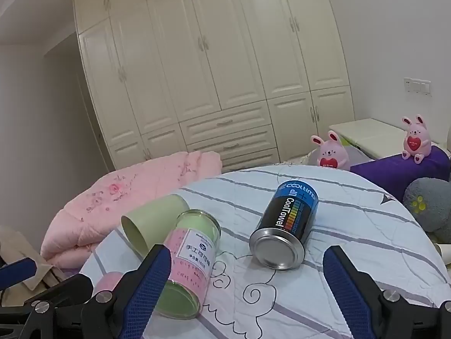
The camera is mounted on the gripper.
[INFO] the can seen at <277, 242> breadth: 5.6 centimetres
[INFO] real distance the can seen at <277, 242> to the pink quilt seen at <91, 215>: 99.8 centimetres
